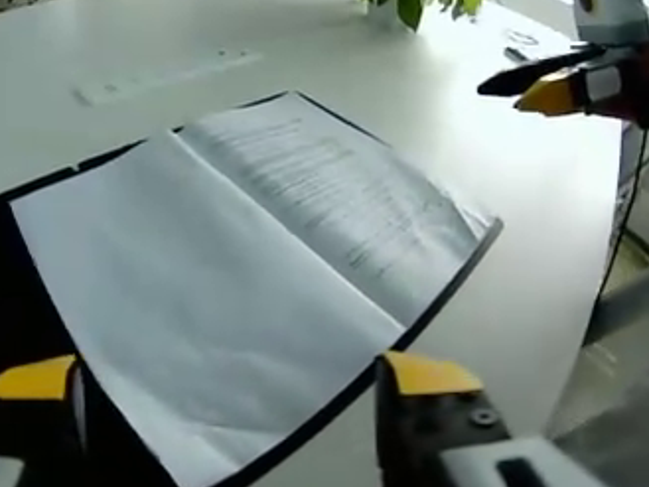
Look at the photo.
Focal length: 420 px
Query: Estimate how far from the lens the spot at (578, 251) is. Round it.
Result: 41 cm
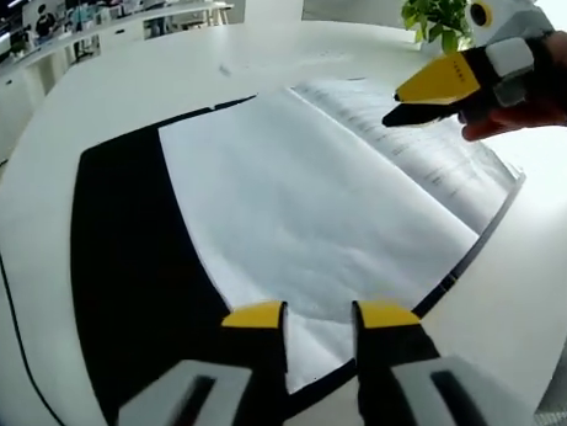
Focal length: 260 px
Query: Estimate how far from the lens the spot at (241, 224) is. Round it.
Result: 19 cm
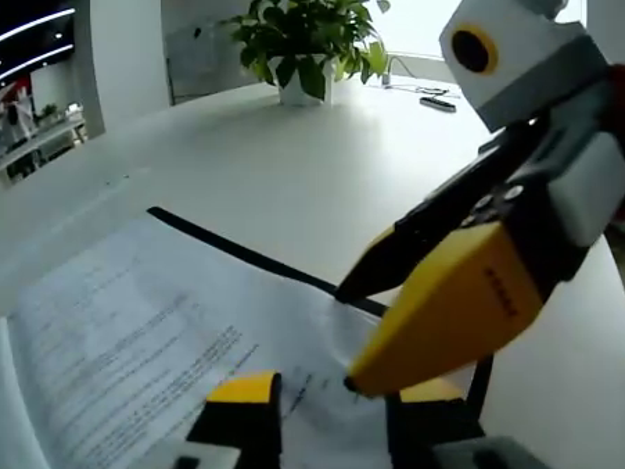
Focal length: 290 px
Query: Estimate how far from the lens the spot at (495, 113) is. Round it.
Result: 12 cm
